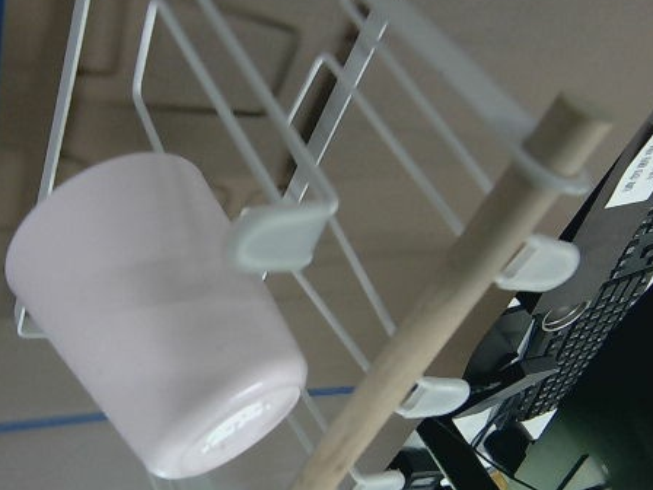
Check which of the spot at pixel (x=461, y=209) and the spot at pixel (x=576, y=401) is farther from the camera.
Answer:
The spot at pixel (x=576, y=401)
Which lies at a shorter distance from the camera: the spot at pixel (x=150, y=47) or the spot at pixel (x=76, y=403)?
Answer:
The spot at pixel (x=150, y=47)
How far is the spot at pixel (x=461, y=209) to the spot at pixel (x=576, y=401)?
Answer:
309 mm
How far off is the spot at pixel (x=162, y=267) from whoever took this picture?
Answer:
197 mm
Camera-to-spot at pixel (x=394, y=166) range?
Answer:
393 mm
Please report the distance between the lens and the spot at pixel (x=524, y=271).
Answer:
214 mm
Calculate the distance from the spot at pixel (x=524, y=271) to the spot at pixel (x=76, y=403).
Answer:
309 mm
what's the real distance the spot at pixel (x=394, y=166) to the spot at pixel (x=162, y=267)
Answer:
220 mm
